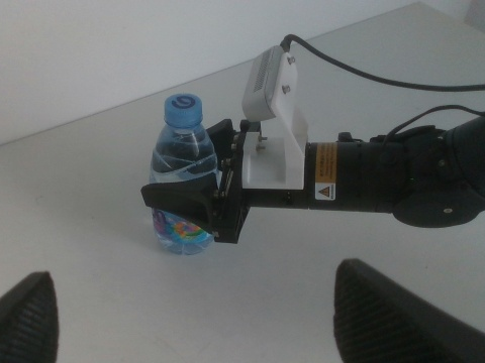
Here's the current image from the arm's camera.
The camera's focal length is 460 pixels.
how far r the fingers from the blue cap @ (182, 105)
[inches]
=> About 9.9 in.
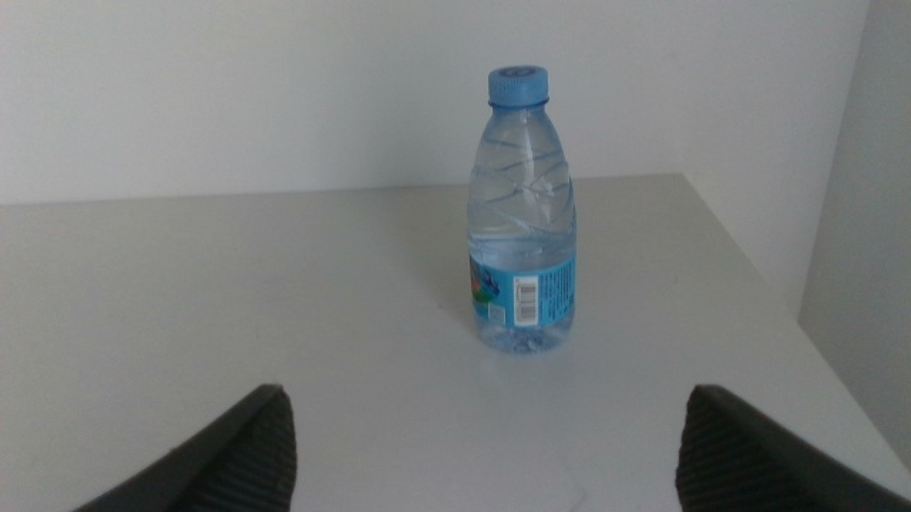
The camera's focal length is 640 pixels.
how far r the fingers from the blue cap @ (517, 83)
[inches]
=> About 9.4 in.
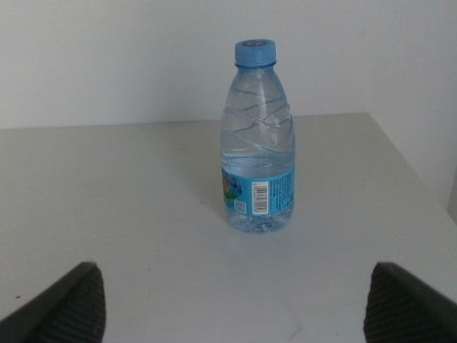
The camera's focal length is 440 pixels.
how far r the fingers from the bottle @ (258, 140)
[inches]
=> About 9.6 in.
